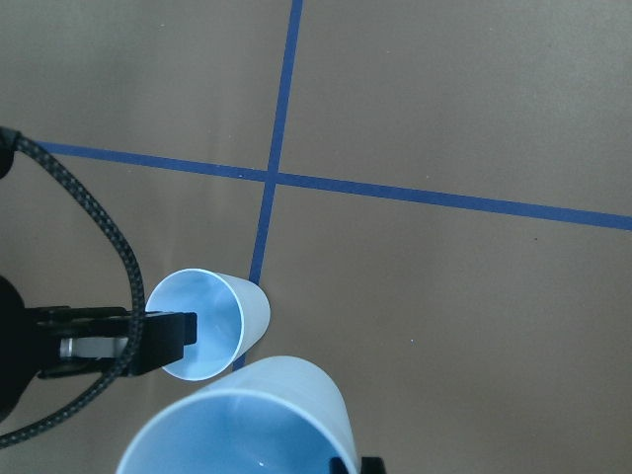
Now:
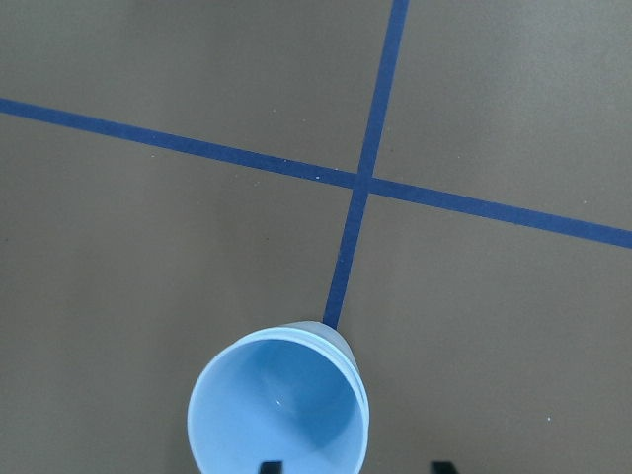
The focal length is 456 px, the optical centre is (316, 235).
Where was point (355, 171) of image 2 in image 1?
[266, 169]
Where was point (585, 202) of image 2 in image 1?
[427, 177]
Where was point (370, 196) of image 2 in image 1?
[277, 186]
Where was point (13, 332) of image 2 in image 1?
[43, 302]
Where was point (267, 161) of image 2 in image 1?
[206, 167]
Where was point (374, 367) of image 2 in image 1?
[286, 310]
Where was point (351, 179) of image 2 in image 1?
[263, 175]
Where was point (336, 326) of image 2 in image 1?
[258, 282]
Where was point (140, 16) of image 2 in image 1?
[119, 75]
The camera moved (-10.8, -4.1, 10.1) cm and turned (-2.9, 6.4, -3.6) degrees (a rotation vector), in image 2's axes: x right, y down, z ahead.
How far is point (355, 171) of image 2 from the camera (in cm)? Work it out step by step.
In image 1: (266, 169)
Lens distortion: small
With the camera's turn undone = (266, 169) rotated by (2.9, -6.4, 3.6) degrees = (218, 139)
Parallax in x = 218 - 355 = -137 px
Pixels from centre = 218 - 316 = -98 px
Depth = (focal length * move right - pixels from centre * move ahead) / parallax = (456 * (-10.8) - (-98) * 10.1) / (-137) = (-4924.8 - (-989.8)) / (-137) = -3935 / (-137) = 28.7 cm
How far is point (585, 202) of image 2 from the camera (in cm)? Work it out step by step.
In image 1: (427, 177)
Lens distortion: small
With the camera's turn undone = (427, 177) rotated by (2.9, -6.4, 3.6) degrees = (379, 160)
Parallax in x = 379 - 585 = -206 px
Pixels from centre = 379 - 316 = 63 px
Depth = (focal length * move right - pixels from centre * move ahead) / parallax = (456 * (-10.8) - 63 * 10.1) / (-206) = (-4924.8 - 636.3) / (-206) = -5561.1 / (-206) = 27.0 cm
